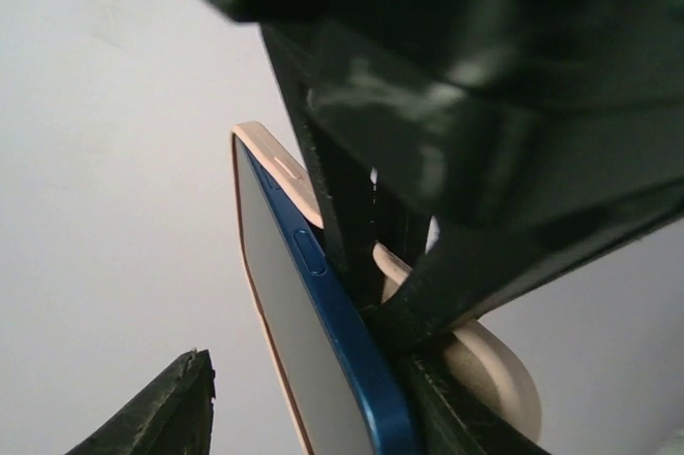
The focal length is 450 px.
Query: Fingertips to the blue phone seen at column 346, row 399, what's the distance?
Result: 0.5 in
